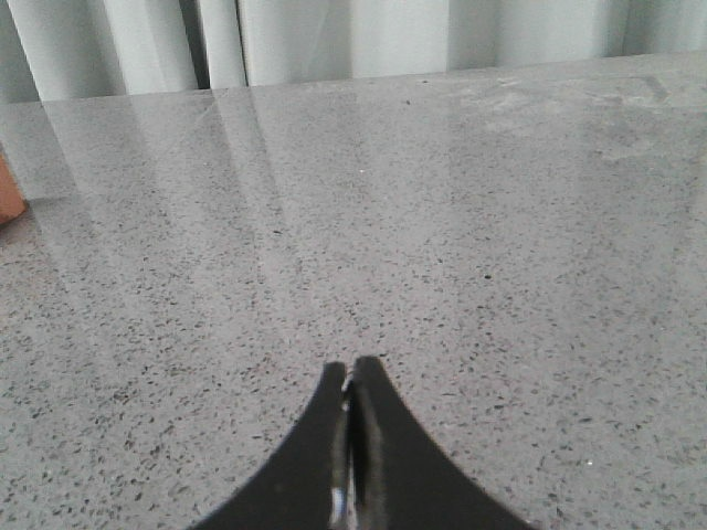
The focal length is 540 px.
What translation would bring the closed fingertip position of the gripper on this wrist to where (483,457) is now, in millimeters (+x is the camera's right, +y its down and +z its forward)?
(40, 34, 59)

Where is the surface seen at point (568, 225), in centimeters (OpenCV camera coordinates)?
(11.8, -1.4, 29.6)

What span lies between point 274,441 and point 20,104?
0.645 m

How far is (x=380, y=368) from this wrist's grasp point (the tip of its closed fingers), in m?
0.015

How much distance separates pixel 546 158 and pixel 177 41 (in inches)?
17.56

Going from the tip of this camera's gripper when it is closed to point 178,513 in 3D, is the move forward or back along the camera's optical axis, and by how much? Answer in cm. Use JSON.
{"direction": "forward", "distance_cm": 5.1}

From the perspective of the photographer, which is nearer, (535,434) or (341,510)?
(341,510)

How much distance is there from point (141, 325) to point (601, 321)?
202 mm

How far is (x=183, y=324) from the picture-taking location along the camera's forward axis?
0.251 metres

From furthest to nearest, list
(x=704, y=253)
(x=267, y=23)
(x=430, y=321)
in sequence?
(x=267, y=23), (x=704, y=253), (x=430, y=321)

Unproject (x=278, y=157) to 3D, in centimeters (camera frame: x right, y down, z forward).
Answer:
(-5.6, -7.5, 43.0)

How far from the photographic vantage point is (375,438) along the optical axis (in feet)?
0.268

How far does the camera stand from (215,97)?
1.973 feet

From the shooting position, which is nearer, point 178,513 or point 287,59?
point 178,513

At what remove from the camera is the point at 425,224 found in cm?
31.1

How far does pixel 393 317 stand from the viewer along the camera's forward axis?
24.1 cm

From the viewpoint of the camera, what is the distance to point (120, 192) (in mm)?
393

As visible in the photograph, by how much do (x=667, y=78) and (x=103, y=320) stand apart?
525 mm

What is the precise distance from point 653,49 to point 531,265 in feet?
1.607

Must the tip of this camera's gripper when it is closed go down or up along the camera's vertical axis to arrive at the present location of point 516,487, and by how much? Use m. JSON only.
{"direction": "down", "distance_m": 0.039}

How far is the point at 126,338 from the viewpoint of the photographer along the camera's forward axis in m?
0.246

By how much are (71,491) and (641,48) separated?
2.240 ft

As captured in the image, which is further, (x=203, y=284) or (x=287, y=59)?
(x=287, y=59)

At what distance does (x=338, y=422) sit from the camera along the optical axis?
0.086 m

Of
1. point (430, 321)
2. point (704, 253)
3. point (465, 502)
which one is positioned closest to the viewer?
point (465, 502)

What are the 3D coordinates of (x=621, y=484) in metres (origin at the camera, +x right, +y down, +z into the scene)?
(0.081, 0.069, 0.163)

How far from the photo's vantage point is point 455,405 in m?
0.195
